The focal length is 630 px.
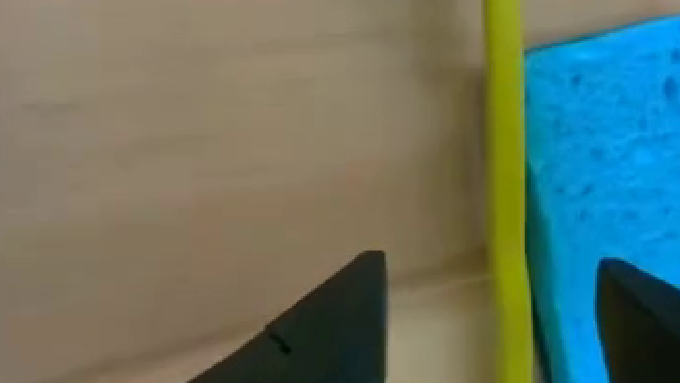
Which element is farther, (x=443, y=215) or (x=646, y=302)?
(x=443, y=215)

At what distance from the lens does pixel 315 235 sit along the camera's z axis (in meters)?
0.144

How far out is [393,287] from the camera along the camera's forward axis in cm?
15.0

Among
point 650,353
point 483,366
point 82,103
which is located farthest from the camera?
point 483,366

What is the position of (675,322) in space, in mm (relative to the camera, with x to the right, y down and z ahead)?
(42, 17, 74)

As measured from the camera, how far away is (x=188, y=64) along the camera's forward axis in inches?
5.21

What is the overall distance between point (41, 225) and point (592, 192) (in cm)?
11.5

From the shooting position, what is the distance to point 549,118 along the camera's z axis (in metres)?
0.133

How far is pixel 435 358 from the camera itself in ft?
0.511

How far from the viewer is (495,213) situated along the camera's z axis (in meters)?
0.139

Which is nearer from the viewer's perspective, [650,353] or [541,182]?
[650,353]

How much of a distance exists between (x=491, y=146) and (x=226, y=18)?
6.2 centimetres

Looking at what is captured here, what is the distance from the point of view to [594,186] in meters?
0.137

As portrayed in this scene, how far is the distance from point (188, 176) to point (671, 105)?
0.361 feet

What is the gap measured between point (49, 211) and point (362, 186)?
0.062 m

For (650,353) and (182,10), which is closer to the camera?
(650,353)

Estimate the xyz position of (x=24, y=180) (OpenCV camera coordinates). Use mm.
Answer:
(-59, -2, 130)

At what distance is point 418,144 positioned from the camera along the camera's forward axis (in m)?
0.145

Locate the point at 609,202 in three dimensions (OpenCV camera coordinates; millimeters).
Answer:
(63, 3, 139)

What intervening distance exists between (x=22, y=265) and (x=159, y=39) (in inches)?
2.02

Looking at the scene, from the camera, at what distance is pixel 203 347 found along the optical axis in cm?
14.3

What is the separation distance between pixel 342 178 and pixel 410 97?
2.4 centimetres

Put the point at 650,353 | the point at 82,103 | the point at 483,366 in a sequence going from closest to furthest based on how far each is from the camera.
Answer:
the point at 650,353 → the point at 82,103 → the point at 483,366
